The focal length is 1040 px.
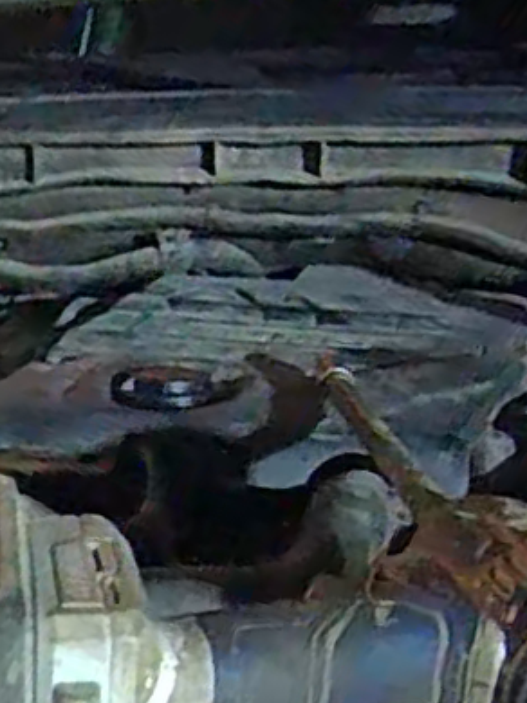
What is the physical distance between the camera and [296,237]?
1.013 m

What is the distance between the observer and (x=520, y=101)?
930 millimetres

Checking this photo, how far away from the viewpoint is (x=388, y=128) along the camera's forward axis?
0.960 metres

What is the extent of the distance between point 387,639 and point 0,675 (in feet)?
0.385

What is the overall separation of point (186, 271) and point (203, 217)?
2.15 inches

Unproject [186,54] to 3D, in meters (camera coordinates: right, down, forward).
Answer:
(-0.081, -0.299, 1.110)

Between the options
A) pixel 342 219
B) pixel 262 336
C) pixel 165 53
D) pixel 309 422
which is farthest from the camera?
pixel 165 53

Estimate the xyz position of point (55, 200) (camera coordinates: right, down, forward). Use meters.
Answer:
(-0.209, -0.149, 1.051)

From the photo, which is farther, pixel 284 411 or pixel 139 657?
pixel 284 411

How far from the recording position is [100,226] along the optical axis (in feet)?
3.436

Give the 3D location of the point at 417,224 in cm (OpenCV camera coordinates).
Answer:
(13.7, -11.1, 97.5)

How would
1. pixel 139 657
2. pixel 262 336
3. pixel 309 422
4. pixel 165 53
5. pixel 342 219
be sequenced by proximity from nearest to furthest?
pixel 139 657 < pixel 309 422 < pixel 262 336 < pixel 342 219 < pixel 165 53

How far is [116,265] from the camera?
105.9 cm

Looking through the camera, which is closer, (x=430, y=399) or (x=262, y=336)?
(x=430, y=399)

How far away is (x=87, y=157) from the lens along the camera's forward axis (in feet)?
3.420

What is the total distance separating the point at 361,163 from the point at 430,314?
17.3cm

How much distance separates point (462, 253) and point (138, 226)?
0.309 meters

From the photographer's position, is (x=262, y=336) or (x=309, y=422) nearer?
(x=309, y=422)

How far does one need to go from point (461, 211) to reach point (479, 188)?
25mm

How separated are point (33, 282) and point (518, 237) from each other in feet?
1.635

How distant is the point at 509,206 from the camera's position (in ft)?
3.110

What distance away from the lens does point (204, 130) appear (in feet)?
3.265

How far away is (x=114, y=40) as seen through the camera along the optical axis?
3.706ft
